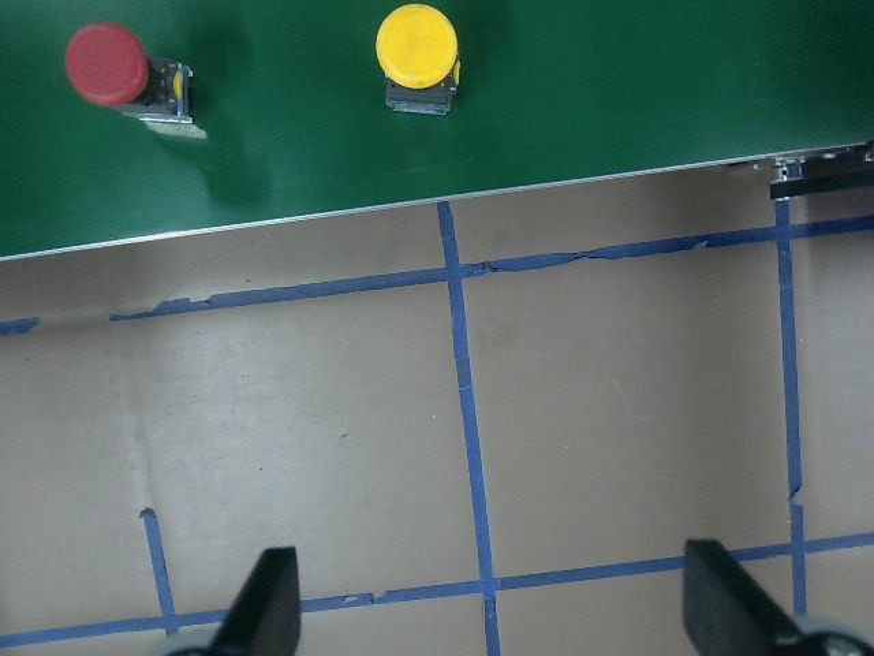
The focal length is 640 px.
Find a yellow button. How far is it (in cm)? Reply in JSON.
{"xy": [417, 44], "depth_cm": 32.0}
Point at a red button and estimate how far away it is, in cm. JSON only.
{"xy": [107, 62], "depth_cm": 30.3}
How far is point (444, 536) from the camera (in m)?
0.479
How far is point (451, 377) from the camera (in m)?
0.463
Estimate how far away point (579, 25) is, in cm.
36.4
